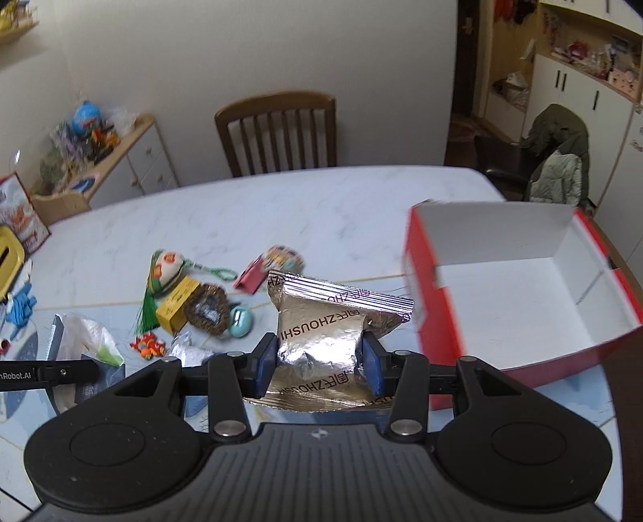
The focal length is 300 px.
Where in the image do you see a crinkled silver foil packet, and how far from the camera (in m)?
[322,333], 0.145 m

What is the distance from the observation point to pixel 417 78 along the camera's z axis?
101.2 cm

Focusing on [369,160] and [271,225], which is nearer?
[271,225]

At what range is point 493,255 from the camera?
1.287 feet

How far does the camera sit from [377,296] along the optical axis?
16.2 centimetres

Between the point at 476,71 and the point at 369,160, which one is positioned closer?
the point at 369,160

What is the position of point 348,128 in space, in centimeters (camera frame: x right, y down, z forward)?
(12.5, -59.2, 117.6)

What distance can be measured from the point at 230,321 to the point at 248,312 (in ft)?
0.09

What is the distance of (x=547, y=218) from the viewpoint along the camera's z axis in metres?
0.34

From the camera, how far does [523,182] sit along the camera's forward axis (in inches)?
42.81

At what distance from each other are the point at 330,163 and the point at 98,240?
87.5 cm

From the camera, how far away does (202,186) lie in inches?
23.84

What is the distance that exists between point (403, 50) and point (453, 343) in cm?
117.2

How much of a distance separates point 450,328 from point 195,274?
367 mm

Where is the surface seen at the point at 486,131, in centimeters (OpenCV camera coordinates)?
(164.5, -133.8, 238.6)

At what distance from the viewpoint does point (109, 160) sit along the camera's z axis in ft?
2.56

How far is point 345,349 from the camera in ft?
0.46

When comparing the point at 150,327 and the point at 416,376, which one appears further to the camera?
the point at 150,327

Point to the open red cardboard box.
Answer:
[523,305]
